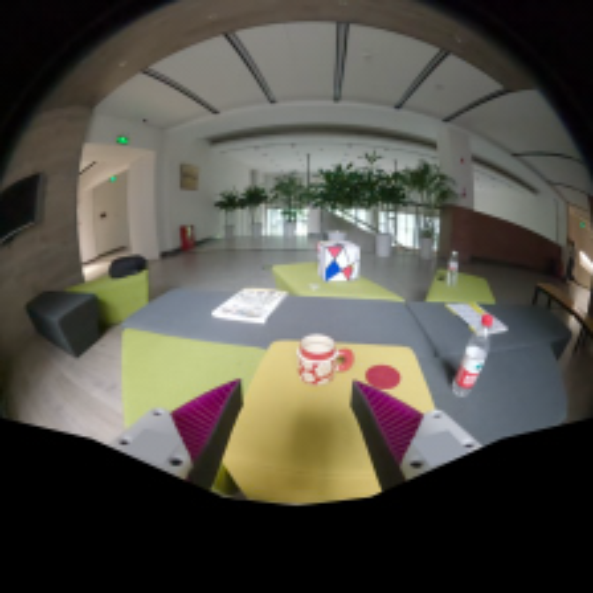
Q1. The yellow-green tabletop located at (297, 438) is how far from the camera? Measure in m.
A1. 0.37 metres

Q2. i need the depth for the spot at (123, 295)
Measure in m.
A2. 1.51 metres

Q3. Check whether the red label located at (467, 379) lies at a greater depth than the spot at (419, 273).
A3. no

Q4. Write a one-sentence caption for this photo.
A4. A two-fingered gripper reaches over colourful lounge seating in a bright lobby with potted plants.

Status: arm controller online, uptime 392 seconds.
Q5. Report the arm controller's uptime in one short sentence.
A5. The arm controller's uptime is 392 seconds.

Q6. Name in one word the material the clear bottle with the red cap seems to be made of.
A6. Plastic

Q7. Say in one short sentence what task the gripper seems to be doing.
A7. The gripper seems to be approaching a patterned mug, perhaps to move it onto the red round coaster.

